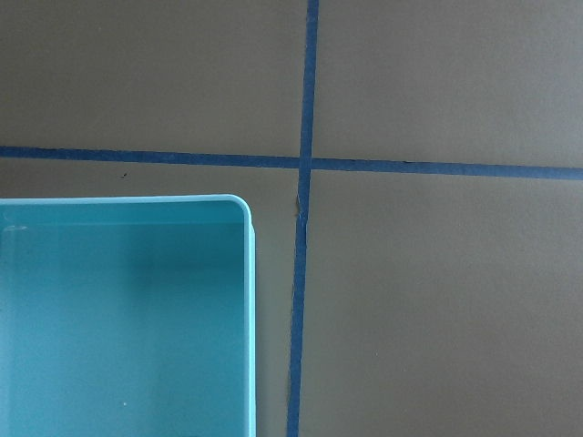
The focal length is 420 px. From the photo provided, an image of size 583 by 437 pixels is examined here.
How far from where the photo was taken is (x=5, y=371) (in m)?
0.365

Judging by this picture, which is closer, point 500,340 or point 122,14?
point 500,340

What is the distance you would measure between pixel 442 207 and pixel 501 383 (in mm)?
158

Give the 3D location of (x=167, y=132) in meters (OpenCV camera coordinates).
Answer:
(-0.114, -0.077, 0.381)

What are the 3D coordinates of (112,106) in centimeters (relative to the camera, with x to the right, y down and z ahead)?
(-16.5, -10.1, 38.5)

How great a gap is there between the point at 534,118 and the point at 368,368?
265 millimetres

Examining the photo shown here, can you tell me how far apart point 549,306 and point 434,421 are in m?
0.140

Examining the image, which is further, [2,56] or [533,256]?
[2,56]

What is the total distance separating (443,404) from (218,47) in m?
0.372

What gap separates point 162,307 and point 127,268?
0.154 ft

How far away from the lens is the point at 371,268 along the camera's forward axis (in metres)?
0.367

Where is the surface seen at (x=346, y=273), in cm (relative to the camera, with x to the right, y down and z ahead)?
(4.7, 4.9, 36.7)

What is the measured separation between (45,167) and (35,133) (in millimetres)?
34

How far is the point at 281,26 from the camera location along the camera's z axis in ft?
1.270

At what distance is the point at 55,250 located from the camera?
373mm

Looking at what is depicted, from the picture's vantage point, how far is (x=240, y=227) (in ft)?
1.214

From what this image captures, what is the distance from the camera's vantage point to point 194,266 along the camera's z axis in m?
0.369

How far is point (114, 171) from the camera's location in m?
0.379

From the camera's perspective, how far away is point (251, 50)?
38.6cm

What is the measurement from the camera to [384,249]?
14.50 inches

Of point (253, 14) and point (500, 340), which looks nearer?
point (500, 340)
